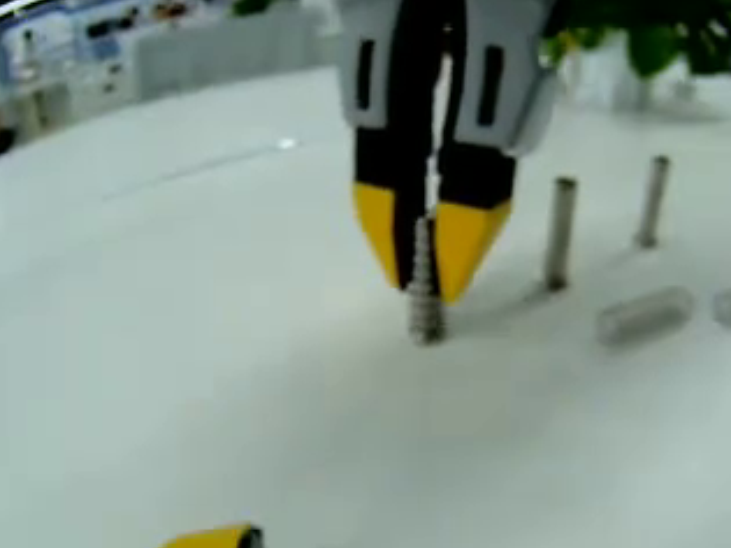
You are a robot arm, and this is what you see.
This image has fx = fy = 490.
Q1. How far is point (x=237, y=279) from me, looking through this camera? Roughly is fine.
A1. roughly 277 mm

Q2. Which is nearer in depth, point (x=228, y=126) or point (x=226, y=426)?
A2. point (x=226, y=426)

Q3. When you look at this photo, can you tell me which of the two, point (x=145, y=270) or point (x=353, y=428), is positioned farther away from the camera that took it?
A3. point (x=145, y=270)

